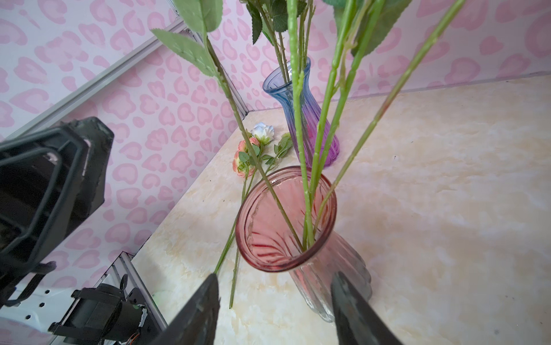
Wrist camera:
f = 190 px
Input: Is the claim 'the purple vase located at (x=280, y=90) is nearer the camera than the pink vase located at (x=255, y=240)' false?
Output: yes
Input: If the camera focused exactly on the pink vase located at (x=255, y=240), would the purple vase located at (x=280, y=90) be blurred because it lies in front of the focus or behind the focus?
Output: behind the focus
